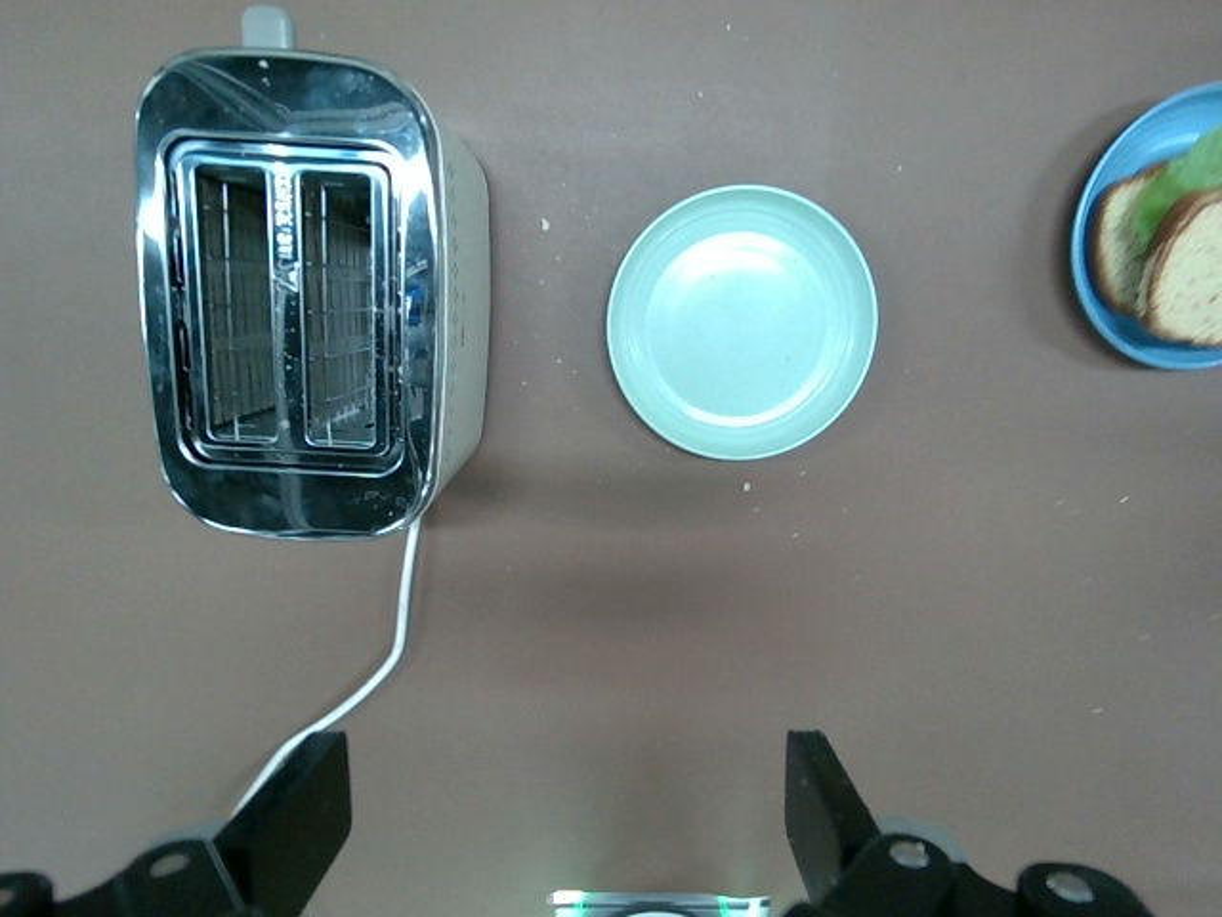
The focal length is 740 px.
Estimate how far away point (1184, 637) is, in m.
0.629
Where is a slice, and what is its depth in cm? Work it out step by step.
Position in the image: (1180, 277)
Edge pixels: (1179, 199), (1179, 341)
Size in pixels = 341 - 199 = 142 px
Physical size ≈ 9.8 cm
Depth = focal length * physical size / size in pixels = 740 * 9.8 / 142 = 51.1 cm
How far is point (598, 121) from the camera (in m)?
0.528
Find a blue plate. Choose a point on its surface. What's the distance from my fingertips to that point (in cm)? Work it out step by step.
Where the fingertips would meet: pixel (570, 746), depth ≈ 16.4 cm
Blue plate: pixel (745, 306), depth ≈ 55.3 cm
Ahead = object depth - fingertip depth = 55.3 - 16.4 = 38.9 cm
Right of the fingertips ≈ 10.6 cm
Down from the fingertips ≈ -18.2 cm
Total distance = sqrt(ahead^2 + right^2 + down^2) = sqrt(38.9^2 + 10.6^2 + (-18.2)^2) = 44.2 cm
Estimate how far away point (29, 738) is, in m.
0.627
